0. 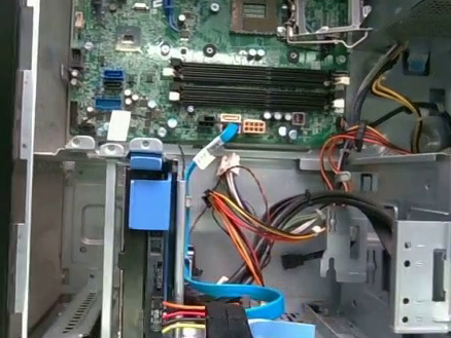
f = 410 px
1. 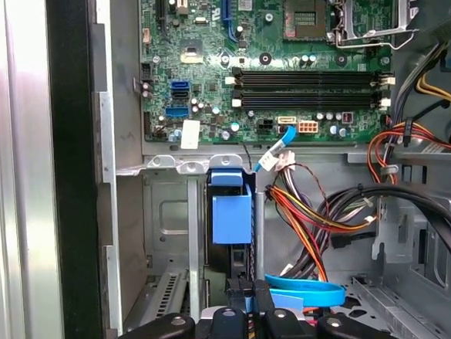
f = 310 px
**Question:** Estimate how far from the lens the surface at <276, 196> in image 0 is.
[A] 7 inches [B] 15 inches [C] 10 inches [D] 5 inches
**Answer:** [B]

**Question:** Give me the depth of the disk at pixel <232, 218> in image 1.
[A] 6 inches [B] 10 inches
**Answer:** [A]

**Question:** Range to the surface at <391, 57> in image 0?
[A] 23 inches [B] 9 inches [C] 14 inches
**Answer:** [C]

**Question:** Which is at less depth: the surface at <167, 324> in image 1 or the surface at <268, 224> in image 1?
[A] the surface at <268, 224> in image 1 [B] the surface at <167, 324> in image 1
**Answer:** [B]

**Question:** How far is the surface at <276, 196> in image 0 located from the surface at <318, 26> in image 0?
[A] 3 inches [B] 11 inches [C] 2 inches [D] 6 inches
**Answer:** [D]

